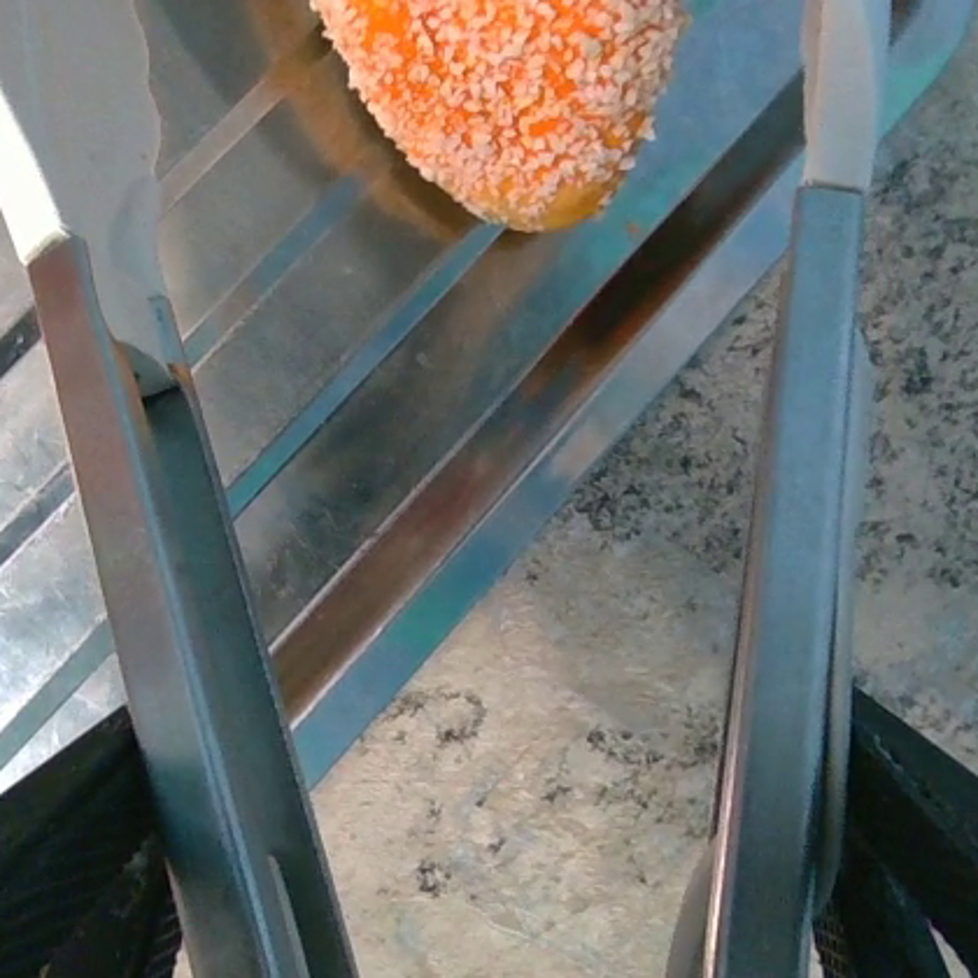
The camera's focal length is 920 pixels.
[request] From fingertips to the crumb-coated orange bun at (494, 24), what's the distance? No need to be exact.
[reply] Distance is 0.09 m.
